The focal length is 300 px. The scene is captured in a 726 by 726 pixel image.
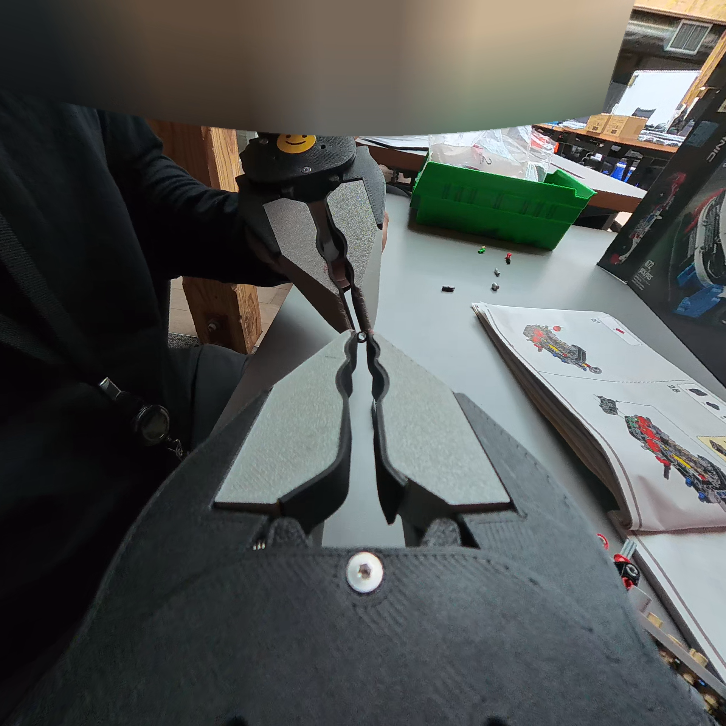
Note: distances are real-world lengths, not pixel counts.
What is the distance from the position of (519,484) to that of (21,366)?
245mm

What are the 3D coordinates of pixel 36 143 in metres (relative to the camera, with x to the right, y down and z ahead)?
(-0.189, -0.127, 0.176)

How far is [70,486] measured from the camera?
180mm

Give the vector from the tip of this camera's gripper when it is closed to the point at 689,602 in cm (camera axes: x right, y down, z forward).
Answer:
(17.9, 14.5, 1.4)

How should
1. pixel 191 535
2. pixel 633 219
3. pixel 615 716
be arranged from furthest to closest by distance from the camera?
pixel 633 219 > pixel 191 535 > pixel 615 716

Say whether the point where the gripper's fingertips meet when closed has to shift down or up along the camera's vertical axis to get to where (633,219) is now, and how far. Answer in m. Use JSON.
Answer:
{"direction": "up", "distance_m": 0.216}

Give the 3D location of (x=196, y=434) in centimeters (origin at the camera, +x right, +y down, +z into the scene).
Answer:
(-16.7, 7.2, 30.5)

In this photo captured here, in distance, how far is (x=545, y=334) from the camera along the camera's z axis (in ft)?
1.154

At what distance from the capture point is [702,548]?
0.189 metres

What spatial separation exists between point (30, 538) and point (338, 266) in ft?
0.793

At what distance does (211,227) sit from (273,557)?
332 mm

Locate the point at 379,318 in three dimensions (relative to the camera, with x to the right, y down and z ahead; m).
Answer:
(0.018, -0.050, 0.338)

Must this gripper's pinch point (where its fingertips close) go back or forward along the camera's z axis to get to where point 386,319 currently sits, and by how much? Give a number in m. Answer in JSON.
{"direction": "forward", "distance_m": 0.185}

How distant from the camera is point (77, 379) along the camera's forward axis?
191mm

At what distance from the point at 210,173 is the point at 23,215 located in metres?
0.776

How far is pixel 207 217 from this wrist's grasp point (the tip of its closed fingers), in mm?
251

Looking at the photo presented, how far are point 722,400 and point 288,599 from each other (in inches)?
16.92

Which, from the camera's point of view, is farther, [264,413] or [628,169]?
[628,169]

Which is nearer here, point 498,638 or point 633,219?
point 498,638

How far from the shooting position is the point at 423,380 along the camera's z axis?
0.101 metres

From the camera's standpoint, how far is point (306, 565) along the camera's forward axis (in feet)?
0.166

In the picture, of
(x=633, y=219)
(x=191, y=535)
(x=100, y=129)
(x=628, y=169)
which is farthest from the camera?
(x=628, y=169)

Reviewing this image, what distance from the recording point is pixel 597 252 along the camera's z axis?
601 millimetres

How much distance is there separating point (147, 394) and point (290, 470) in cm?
22.6

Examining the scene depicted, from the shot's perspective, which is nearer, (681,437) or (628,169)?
(681,437)

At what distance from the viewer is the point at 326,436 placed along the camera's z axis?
7.9 cm

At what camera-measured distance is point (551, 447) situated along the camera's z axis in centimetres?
23.7
